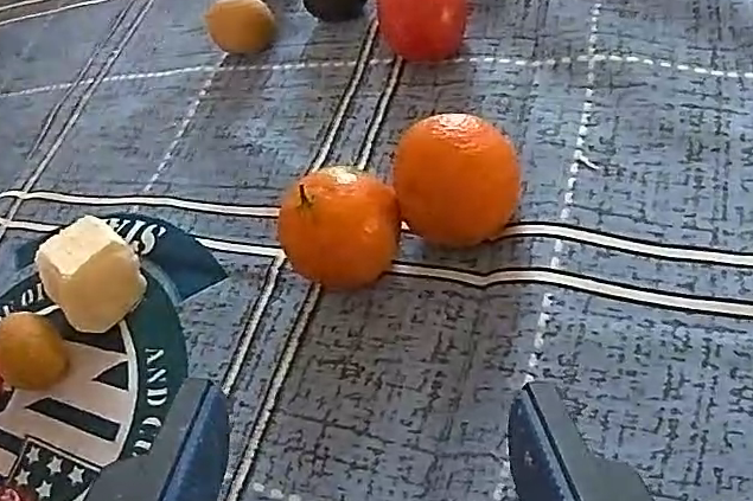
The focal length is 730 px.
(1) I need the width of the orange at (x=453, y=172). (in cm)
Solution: around 3.4 cm
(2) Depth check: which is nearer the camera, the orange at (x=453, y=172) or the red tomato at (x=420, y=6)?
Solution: the orange
